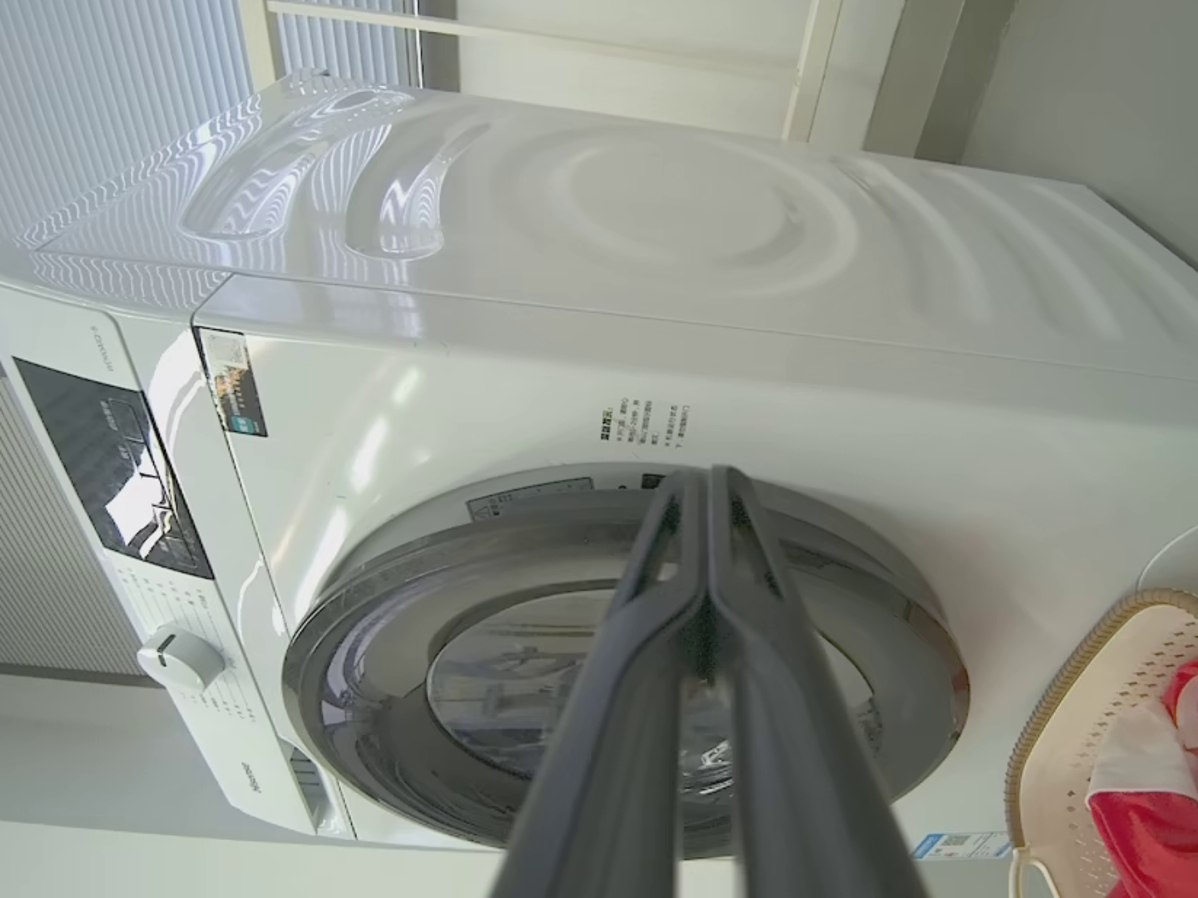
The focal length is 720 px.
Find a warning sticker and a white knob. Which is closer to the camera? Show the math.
Warning sticker: pixel (227, 361), depth ~ 37.7 cm
White knob: pixel (176, 655), depth ~ 50.1 cm
Compare the depths: 37.7 < 50.1
Answer: warning sticker
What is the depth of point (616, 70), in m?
1.240
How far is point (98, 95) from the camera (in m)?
1.237
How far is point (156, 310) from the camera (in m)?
0.369
